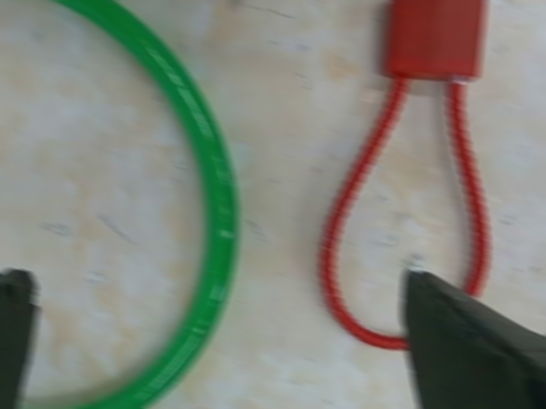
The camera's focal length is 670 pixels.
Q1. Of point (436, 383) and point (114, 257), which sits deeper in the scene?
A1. point (114, 257)

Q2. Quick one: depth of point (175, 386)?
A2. Maybe 27.4 centimeters.

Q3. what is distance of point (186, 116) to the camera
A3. Maybe 25.7 centimeters.

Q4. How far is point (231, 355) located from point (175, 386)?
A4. It comes to 2.7 centimeters.

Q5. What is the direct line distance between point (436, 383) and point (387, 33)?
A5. About 16.1 centimeters, straight-line.

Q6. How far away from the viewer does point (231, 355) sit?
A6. I'd estimate 27.4 centimeters.

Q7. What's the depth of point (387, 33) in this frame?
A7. Maybe 25.5 centimeters.

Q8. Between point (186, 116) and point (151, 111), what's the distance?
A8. Close to 1.8 centimeters.

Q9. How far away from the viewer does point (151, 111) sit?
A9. It's 26.7 centimeters away.

